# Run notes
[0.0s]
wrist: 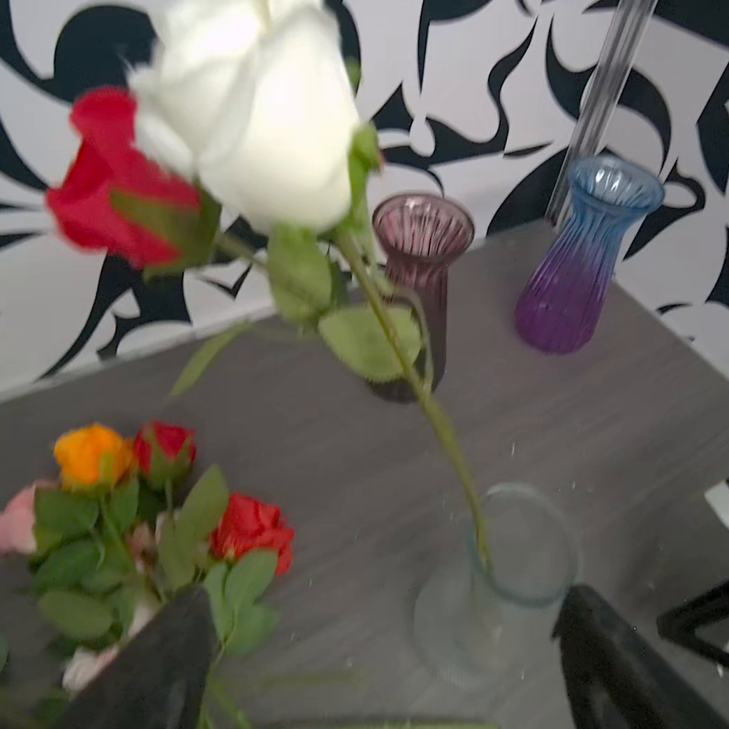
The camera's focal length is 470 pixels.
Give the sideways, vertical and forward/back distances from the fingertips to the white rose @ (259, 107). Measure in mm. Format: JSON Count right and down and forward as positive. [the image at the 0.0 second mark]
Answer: {"right_mm": -24, "down_mm": -86, "forward_mm": 49}
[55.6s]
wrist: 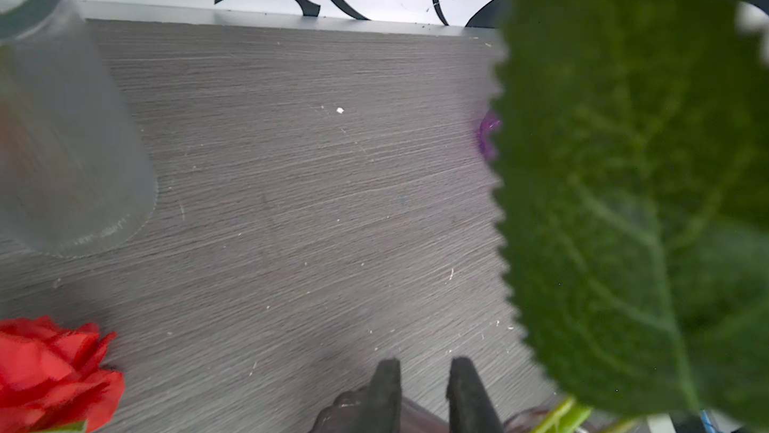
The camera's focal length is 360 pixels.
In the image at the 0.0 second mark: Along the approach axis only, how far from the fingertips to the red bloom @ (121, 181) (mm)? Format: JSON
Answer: {"value_mm": 107}
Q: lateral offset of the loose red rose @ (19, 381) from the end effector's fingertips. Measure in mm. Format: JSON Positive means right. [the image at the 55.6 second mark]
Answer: {"right_mm": -200}
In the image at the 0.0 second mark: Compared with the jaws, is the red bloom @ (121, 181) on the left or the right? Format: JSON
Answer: {"value": "left"}
